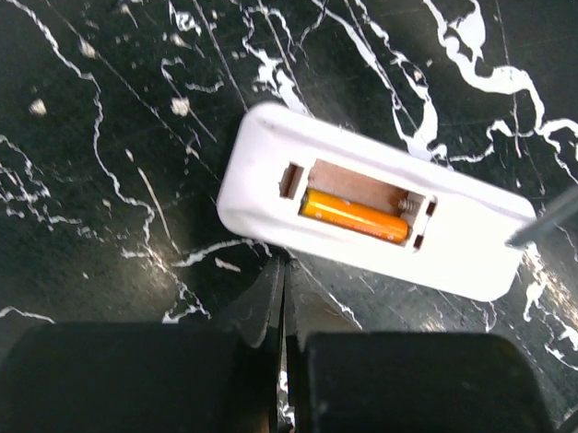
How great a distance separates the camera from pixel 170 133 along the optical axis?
0.445 feet

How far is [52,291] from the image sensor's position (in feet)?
0.449

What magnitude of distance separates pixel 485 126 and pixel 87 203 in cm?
16.9

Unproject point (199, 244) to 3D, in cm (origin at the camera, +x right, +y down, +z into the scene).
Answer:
(-3.6, 1.1, 14.5)

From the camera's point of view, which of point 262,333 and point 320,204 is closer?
point 262,333

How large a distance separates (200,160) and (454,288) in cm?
11.8

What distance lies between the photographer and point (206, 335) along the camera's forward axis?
0.033 meters

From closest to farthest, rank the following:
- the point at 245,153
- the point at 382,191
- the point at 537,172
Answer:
the point at 245,153
the point at 382,191
the point at 537,172

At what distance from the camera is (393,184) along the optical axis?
0.142 meters

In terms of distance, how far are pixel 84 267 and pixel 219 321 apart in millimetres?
85

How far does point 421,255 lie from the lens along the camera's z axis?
0.142 m

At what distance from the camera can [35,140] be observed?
127 mm

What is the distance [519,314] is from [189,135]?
7.11 inches

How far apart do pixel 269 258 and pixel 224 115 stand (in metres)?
0.060

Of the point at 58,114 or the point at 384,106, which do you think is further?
the point at 384,106

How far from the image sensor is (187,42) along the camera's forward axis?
0.131 metres

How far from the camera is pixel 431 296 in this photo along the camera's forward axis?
169 millimetres

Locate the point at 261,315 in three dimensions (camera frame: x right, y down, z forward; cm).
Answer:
(-0.7, 2.3, 8.5)

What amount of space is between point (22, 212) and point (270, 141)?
0.312ft

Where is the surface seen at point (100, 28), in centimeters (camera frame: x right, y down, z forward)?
(-6.6, -6.6, 12.5)

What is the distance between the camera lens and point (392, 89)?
5.86 inches

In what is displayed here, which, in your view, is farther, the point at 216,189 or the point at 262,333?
the point at 216,189

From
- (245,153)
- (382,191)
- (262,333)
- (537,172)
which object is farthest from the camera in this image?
(537,172)
